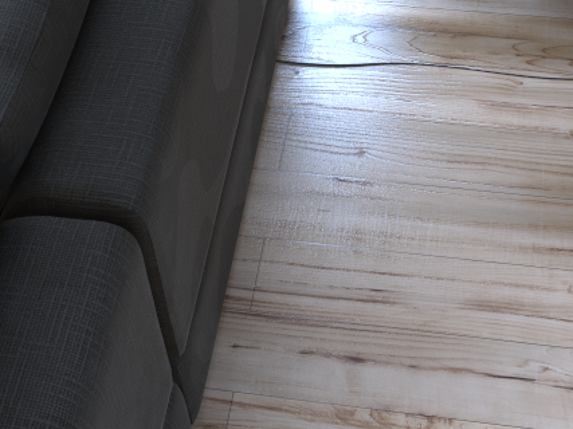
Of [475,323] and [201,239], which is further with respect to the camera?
[475,323]

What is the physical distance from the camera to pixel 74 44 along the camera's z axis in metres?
1.47

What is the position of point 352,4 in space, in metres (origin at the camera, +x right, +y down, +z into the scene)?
(0.13, -0.41, 2.27)

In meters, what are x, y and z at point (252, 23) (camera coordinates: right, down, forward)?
(-0.05, -0.30, 1.86)

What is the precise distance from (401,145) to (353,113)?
11 centimetres

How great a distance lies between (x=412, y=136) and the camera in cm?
208

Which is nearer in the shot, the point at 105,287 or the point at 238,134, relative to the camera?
the point at 105,287

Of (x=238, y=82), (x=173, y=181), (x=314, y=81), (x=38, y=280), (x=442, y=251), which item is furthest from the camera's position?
(x=314, y=81)

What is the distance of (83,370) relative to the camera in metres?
1.21

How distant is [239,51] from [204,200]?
269 millimetres

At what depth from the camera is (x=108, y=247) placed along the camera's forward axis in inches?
50.5

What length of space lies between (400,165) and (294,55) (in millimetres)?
321

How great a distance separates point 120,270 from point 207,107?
1.19 feet

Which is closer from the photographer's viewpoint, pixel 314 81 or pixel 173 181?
pixel 173 181

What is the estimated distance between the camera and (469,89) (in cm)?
214

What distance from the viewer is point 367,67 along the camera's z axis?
218 cm

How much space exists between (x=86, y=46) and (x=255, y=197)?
63 centimetres

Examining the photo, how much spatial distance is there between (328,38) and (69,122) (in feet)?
3.08

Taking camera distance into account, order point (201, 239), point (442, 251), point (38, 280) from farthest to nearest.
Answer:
point (442, 251), point (201, 239), point (38, 280)

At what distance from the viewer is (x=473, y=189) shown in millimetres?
2010

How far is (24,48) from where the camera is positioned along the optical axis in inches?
52.1

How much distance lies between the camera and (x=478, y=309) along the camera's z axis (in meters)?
1.88

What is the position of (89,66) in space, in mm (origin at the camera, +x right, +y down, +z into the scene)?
(-239, -179, 1428)
